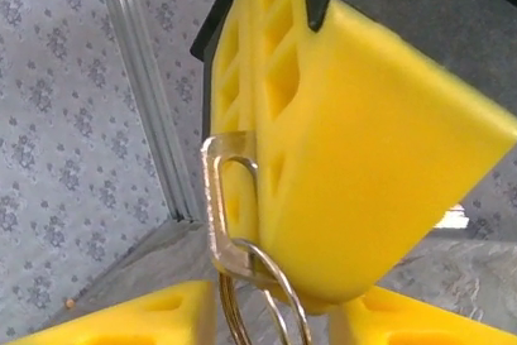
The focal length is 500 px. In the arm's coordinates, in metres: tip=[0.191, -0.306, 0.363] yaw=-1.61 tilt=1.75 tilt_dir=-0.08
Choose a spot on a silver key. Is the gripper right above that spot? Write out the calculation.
Silver key: at (223, 202)
Where the gripper would land: (271, 307)
Error right in the picture ≈ -0.002 m
Error up in the picture ≈ -0.008 m (as if seen from straight overhead; perspective puts the point's pixel above the landing spot)
Picture right, in the arm's axes = (cos(yaw), sin(yaw)) = (cos(-1.61), sin(-1.61)) = (-0.039, -0.999)
Picture up, in the arm's axes = (-sin(yaw), cos(yaw)) = (0.999, -0.039)
Move = error right * picture right + error up * picture up = -0.002 * (-0.039, -0.999) + (-0.008) * (0.999, -0.039) = (-0.008, 0.002) m
Target = tip + move = (0.191, -0.306) + (-0.008, 0.002) = (0.183, -0.304) m
Length of the move = sqrt((-0.008)^2 + 0.002^2) = 0.008 m
Lined up (within 0.02 m)? 0.008 < 0.02, so yes
